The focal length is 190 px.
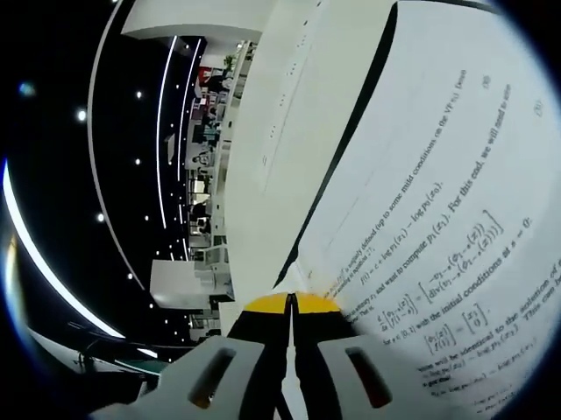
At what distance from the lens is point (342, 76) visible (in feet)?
0.324

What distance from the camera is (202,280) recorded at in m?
3.737

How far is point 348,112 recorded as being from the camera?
0.316ft

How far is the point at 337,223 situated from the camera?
93 millimetres

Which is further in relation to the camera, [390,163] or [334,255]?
[334,255]

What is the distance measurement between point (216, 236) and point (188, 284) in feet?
6.182

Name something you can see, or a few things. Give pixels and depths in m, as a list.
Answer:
- printed page (438, 220): 0.043 m

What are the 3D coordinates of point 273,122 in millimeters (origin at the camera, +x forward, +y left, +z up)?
(228, 19, 122)

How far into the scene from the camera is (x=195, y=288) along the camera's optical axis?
3629 mm

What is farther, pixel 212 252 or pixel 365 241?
pixel 212 252

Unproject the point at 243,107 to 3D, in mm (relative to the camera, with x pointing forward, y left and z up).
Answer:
(545, 154, 365)

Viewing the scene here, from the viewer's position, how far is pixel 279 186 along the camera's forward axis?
201mm

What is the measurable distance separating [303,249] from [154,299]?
16.599ft

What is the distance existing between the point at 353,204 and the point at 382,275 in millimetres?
35

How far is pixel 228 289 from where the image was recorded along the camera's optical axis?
3823 mm

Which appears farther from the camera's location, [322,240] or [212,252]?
[212,252]

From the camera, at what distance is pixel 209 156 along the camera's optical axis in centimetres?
514.9

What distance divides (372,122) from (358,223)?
4.7 cm
